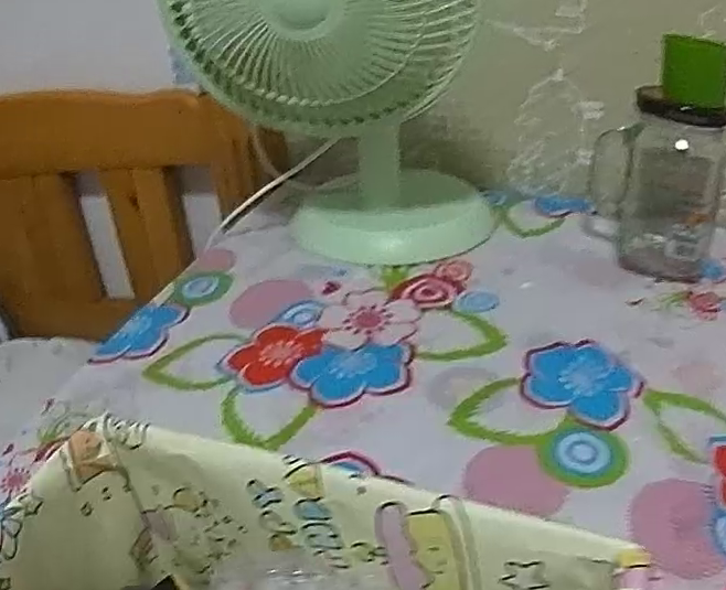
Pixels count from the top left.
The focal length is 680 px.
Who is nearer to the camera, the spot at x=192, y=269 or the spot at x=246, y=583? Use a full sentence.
When the spot at x=192, y=269 and the spot at x=246, y=583 are compared by distance to the camera, the closer is the spot at x=246, y=583.
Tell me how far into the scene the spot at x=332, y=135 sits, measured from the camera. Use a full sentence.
Relative to the camera, the spot at x=332, y=135 sits at a depth of 47.9 cm.
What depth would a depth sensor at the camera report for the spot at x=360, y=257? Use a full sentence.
The z-distance from the camera to the spot at x=360, y=257 is 53.4 cm.
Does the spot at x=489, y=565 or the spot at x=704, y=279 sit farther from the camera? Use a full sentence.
Between the spot at x=489, y=565 and the spot at x=704, y=279, the object deeper in the scene is the spot at x=704, y=279.
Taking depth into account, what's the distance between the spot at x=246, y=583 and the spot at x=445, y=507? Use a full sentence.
The 3D distance between the spot at x=246, y=583 and the spot at x=445, y=507 comes to 6.0 cm.
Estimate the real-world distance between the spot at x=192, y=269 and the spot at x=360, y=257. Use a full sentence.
The vector from the spot at x=192, y=269 to the spot at x=360, y=257 has a length of 13.7 cm.
